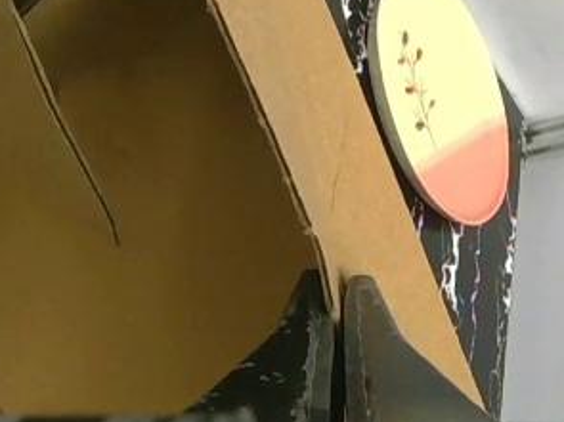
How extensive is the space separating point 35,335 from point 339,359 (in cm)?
13.8

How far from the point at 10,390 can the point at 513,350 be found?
19.86 inches

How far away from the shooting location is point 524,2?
67.9 centimetres

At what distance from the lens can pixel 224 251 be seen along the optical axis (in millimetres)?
173

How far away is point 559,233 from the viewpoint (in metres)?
0.712

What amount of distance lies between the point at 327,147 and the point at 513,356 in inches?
21.93

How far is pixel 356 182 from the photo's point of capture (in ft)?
0.479

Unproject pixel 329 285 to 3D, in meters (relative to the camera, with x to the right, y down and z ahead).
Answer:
(0.008, 0.012, 0.123)

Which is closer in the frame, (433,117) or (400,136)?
(400,136)

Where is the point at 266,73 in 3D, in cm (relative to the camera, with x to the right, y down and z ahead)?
(-0.2, -2.1, 11.5)

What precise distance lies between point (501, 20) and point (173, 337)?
606 mm

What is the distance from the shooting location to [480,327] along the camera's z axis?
57.7 centimetres

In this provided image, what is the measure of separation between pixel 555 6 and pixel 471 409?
26.39 inches

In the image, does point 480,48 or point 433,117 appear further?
point 480,48

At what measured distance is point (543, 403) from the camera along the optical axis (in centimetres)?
61.7

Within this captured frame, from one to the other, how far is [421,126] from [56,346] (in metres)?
0.383

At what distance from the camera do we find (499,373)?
1.923 feet

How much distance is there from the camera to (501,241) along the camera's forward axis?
2.097ft

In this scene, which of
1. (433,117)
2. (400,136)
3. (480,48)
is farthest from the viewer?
(480,48)

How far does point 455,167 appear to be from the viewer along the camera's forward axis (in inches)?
22.64

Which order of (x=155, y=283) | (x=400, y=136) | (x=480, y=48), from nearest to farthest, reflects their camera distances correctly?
(x=155, y=283) < (x=400, y=136) < (x=480, y=48)

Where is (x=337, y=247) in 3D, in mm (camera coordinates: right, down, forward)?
(10, 6, 128)
